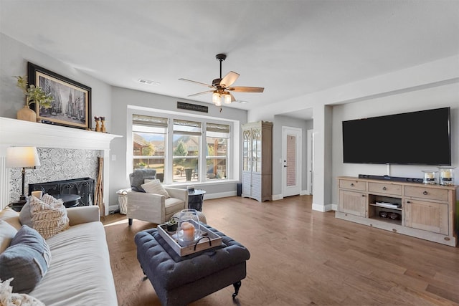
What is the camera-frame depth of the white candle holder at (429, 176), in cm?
321.9
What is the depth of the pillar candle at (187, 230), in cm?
179.0
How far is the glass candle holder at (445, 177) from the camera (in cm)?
305.5
